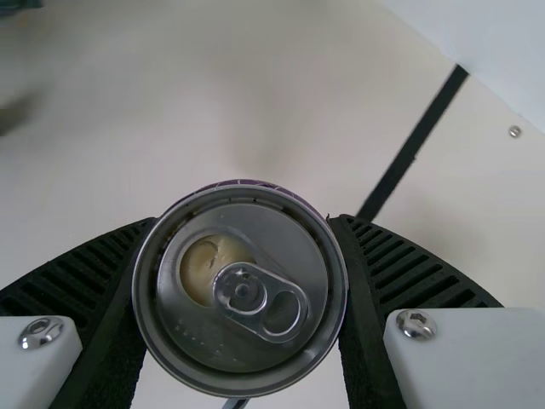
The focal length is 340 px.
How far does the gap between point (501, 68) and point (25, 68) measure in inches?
18.38

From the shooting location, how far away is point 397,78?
0.35 meters

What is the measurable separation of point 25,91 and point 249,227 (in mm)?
338

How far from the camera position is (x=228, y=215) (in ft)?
0.30

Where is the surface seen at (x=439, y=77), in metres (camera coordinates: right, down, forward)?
(0.181, -0.137, 0.361)

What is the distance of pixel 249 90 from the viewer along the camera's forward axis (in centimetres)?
33.7

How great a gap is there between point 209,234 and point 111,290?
0.092ft

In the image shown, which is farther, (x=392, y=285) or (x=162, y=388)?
(x=162, y=388)

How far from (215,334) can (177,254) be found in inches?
0.91

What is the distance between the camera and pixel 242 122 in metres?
0.34

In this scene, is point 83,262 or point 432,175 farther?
point 432,175

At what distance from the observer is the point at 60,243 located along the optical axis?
12.24 inches

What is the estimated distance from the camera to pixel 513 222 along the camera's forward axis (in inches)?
14.33

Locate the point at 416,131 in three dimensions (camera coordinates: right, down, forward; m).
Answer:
(0.153, -0.077, 0.355)

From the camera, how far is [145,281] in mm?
86

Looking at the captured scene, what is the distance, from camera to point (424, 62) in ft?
1.18

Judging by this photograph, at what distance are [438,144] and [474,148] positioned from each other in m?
0.04

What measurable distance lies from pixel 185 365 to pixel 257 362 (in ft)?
0.06

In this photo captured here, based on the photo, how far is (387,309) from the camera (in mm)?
75

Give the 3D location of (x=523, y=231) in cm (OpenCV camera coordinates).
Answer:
(27.6, 3.0, 36.5)

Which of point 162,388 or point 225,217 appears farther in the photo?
point 162,388
